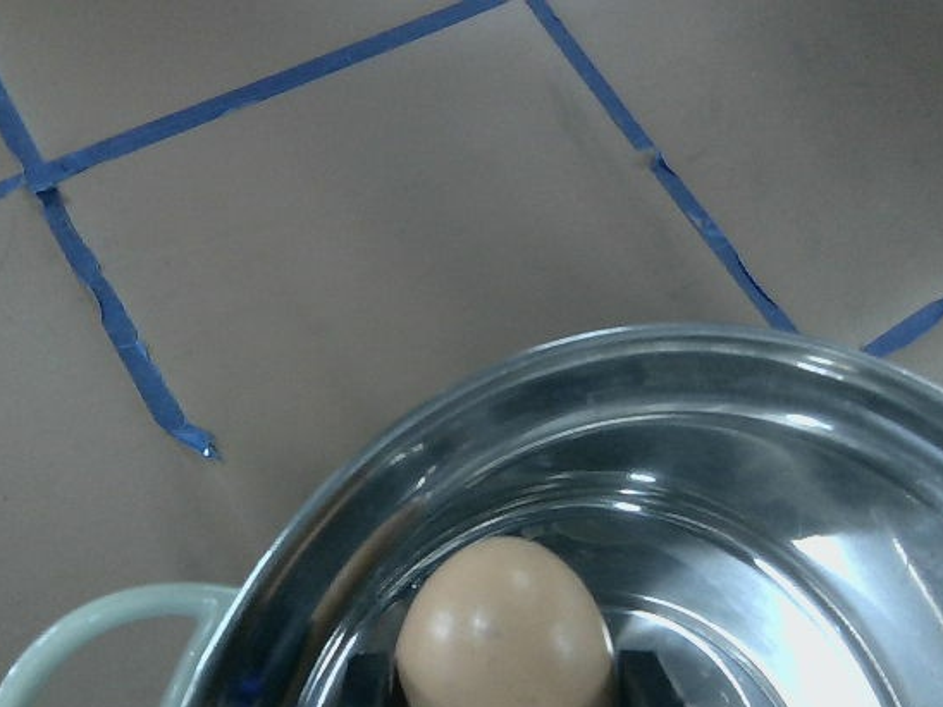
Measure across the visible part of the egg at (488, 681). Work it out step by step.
Real span ≈ 3.9 cm
Opposite edges: (400, 681), (613, 681)
Apparent span = 613 − 400 = 213 px
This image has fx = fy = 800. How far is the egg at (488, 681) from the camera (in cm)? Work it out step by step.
Distance from the camera = focal length × real span ÷ apparent span = 800 × 3.9 ÷ 213 = 14.6 cm
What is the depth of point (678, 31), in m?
0.393
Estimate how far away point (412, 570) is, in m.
0.187
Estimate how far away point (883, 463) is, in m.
0.196
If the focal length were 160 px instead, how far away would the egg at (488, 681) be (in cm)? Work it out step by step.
Distance from the camera = focal length × real span ÷ apparent span = 160 × 3.9 ÷ 213 = 2.9 cm
